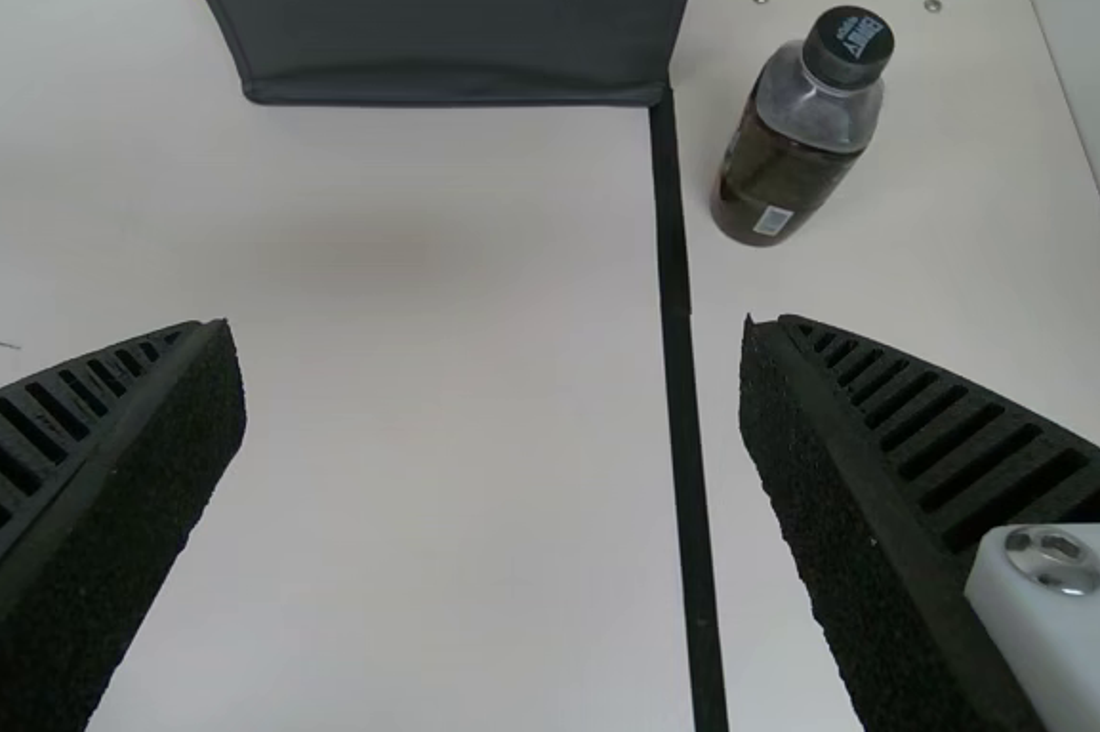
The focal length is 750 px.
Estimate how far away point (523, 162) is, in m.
0.512
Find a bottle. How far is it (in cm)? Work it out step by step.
Position in the image: (807, 124)
Edges: (749, 103), (863, 150)
Apparent size = √((863 − 749)² + (150 − 103)²) = 123 px
Physical size ≈ 6.4 cm
Distance = focal length × physical size ÷ apparent size = 750 × 6.4 ÷ 123 = 39.0 cm
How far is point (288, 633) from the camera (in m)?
0.384
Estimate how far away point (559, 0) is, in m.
0.446
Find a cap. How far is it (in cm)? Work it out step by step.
Position in the image: (851, 44)
Edges: (829, 85), (867, 10)
Apparent size = √((867 − 829)² + (85 − 10)²) = 84 px
Physical size ≈ 4.2 cm
Distance = focal length × physical size ÷ apparent size = 750 × 4.2 ÷ 84 = 37.5 cm
